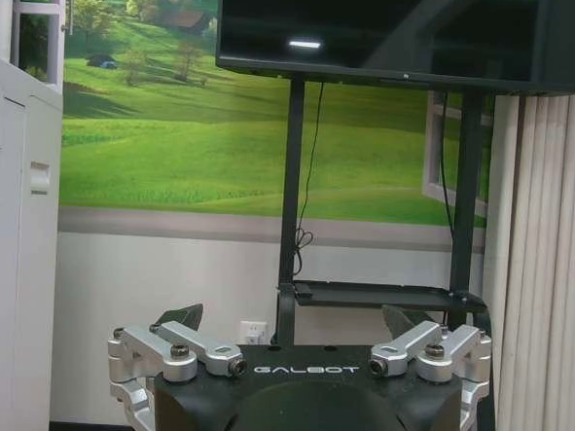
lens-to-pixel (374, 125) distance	4 ft
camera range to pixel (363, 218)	4 ft
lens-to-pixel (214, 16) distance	4 ft
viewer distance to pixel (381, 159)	4 ft
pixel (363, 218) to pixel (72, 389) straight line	4 ft
